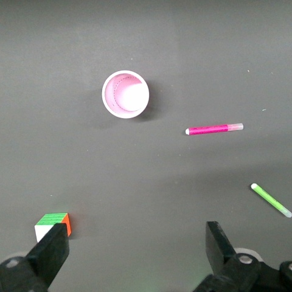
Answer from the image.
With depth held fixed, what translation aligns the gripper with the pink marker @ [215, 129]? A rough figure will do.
157 millimetres to the right and 72 millimetres up
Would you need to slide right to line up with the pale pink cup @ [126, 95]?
No
